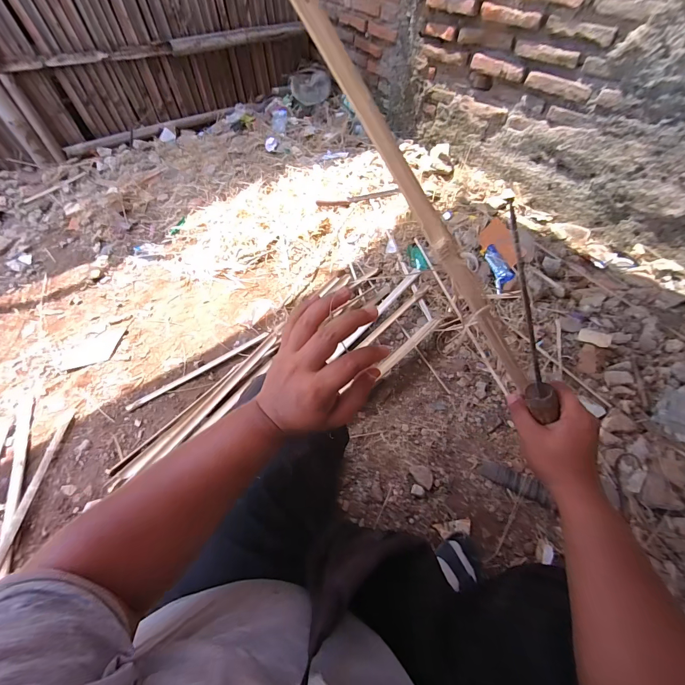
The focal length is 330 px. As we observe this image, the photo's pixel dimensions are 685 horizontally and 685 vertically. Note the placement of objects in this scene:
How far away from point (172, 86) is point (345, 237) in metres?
1.275

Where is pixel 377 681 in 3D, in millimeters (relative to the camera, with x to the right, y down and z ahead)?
(31, 295, 286)

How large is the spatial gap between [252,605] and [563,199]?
1.607 metres

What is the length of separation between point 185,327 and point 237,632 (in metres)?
0.954

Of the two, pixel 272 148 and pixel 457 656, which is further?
pixel 272 148

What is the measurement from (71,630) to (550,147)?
5.537ft

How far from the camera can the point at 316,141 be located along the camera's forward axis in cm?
165.4

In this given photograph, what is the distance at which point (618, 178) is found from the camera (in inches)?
45.40

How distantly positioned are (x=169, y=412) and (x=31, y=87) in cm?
155.4

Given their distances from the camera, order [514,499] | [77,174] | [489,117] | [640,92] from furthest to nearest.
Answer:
[77,174]
[489,117]
[640,92]
[514,499]

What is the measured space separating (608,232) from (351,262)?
38.58 inches

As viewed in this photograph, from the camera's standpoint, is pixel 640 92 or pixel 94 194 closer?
pixel 640 92

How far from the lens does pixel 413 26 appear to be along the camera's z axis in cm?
137.9

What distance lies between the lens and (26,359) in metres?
0.999

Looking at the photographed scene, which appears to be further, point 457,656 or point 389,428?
point 389,428

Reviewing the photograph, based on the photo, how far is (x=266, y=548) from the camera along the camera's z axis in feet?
1.304

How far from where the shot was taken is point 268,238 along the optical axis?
125.9 cm

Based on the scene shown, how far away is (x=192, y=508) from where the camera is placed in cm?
30.6

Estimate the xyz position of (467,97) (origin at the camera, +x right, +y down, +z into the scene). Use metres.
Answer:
(0.524, -1.025, 1.381)

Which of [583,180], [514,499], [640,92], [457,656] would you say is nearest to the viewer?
[457,656]

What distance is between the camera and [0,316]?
1100 mm

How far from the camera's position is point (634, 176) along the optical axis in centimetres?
111.9

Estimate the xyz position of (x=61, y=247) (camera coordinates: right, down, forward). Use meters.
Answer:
(-1.108, -0.373, 1.297)
